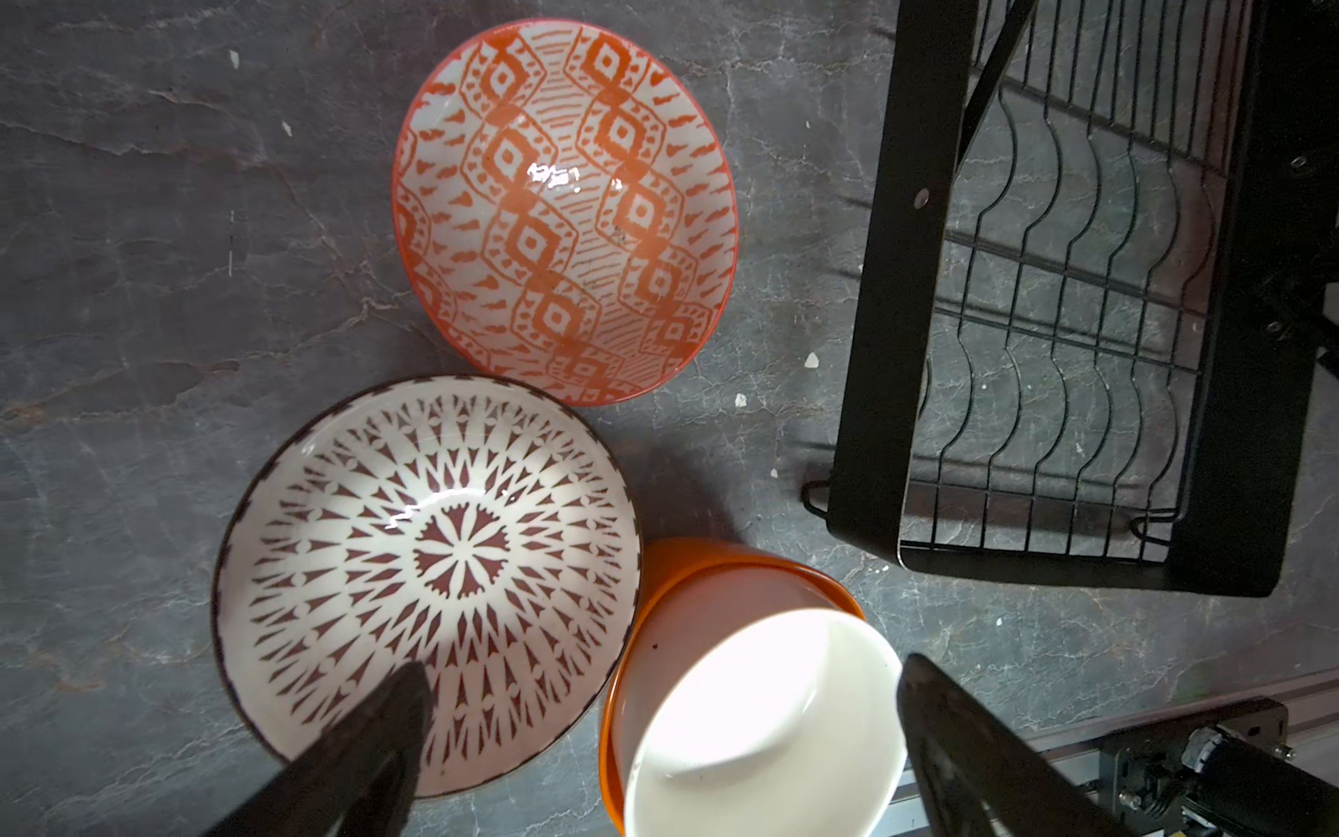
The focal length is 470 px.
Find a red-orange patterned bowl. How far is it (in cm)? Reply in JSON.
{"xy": [565, 210], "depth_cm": 20.2}
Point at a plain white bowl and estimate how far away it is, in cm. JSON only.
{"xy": [761, 717], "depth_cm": 19.3}
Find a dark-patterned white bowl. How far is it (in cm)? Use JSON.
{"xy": [427, 572], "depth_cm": 17.5}
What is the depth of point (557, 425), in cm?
15.8
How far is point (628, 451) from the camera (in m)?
0.242
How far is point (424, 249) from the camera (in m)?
0.152
